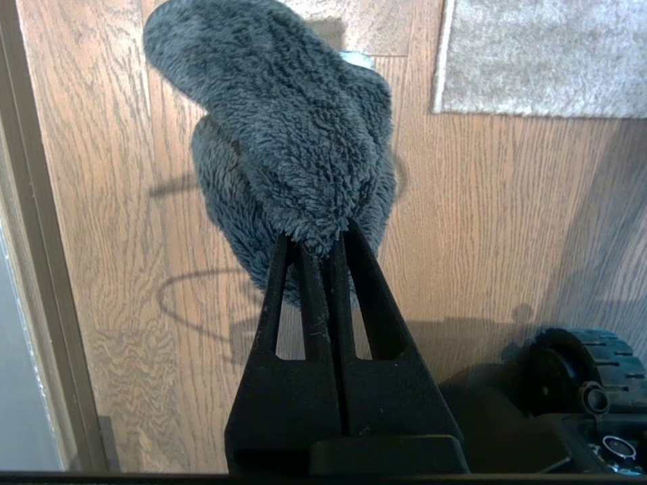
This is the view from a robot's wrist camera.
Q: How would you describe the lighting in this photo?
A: Bright light falls across the scene and casts visible shadows on the floor.
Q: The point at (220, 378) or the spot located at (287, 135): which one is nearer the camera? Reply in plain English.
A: Should be the spot located at (287, 135).
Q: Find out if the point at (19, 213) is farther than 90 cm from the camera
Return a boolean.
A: False
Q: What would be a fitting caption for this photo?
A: Robot gripper holding a fuzzy gray item
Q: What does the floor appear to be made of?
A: It appears to be made of wood or a wood-look laminate with visible grain.
